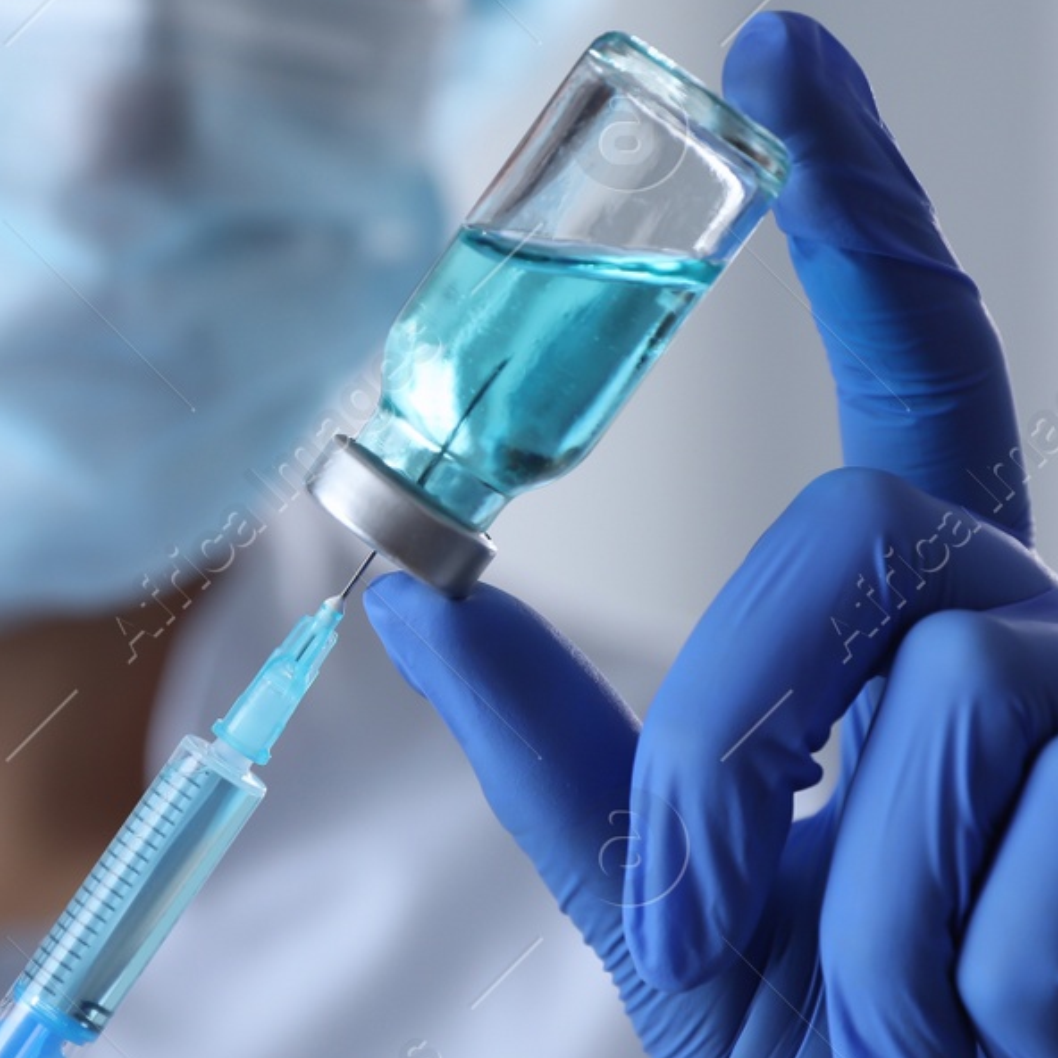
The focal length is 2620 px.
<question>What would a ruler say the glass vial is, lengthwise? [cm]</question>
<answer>Around 5.7 cm, longest side.</answer>
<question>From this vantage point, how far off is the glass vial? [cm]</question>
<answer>26.2 cm.</answer>
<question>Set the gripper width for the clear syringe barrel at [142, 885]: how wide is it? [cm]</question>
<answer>I'd estimate 1.0 cm.</answer>
